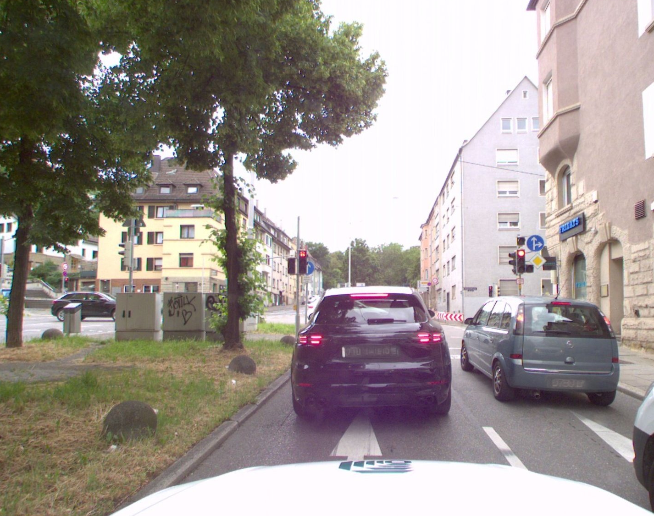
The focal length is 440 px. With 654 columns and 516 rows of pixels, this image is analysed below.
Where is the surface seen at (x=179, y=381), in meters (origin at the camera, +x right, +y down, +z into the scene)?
(-2.20, 1.86, 6.82)

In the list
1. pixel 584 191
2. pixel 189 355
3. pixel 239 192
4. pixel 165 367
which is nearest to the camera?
pixel 165 367

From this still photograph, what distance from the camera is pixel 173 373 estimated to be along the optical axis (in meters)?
7.64

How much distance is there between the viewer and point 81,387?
5.90 metres

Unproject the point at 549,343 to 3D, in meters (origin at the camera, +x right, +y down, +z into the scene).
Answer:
(3.12, 1.17, 5.86)

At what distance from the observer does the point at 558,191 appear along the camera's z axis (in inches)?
644

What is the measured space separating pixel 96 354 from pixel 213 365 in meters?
3.07

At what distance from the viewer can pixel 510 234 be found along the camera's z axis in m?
35.1

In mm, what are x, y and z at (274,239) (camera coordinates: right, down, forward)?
(-8381, -2822, 75478)

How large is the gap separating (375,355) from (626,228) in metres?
10.4

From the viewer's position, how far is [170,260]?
49123mm

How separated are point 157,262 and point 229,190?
4580 centimetres

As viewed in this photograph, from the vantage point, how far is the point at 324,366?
16.5 ft

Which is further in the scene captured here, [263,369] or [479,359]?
[263,369]

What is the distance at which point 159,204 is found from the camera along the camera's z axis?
53487mm

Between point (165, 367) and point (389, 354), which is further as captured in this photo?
point (165, 367)

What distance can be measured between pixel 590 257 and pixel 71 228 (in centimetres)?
1422

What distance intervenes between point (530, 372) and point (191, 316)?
9.73 m

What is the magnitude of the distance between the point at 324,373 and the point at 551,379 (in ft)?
10.6

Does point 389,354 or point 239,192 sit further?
point 239,192

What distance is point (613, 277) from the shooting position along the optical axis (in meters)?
12.6

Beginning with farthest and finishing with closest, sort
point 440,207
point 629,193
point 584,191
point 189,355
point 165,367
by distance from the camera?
point 440,207 → point 584,191 → point 629,193 → point 189,355 → point 165,367

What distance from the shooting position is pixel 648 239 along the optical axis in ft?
34.6
